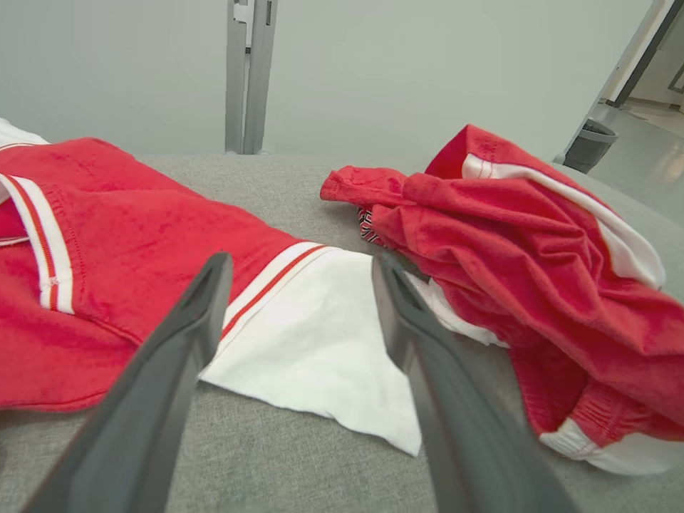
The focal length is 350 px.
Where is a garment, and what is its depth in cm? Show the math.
Position in the image: (546, 273)
Endpoints: (493, 343), (626, 223)
Size in pixels = sqrt((626 - 493)^2 + (343 - 223)^2) = 179 px
Actual size: about 9.2 cm
Distance from the camera = focal length * actual size / size in pixels = 350 * 9.2 / 179 = 18.0 cm
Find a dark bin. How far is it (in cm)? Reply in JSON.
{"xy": [596, 136], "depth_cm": 104.0}
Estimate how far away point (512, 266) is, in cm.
17.6
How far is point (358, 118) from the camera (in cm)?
73.9
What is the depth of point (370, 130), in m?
0.766
